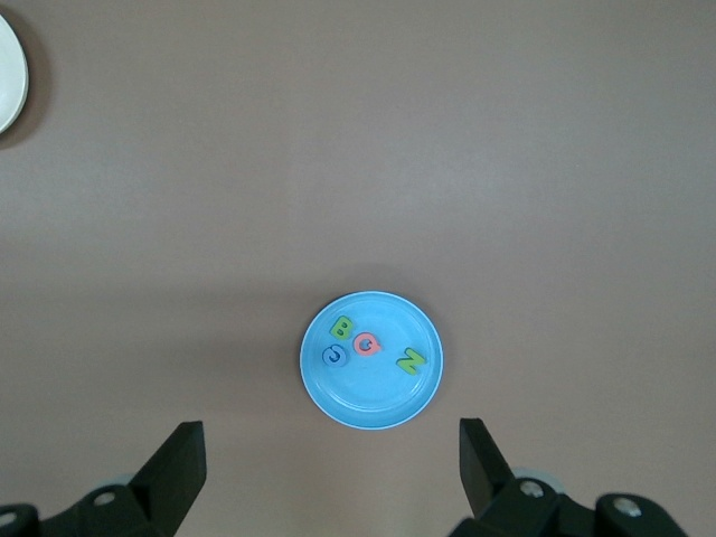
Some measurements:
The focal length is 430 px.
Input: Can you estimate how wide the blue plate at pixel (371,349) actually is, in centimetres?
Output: 19.7 centimetres.
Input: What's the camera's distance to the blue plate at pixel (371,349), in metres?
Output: 0.610 metres.
